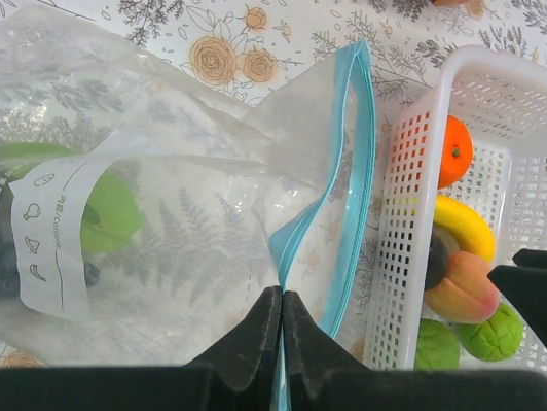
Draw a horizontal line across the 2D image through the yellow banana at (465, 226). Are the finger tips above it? No.
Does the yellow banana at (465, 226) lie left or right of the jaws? Right.
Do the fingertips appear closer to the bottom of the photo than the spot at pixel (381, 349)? No.
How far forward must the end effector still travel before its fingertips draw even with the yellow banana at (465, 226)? 0.207 m.
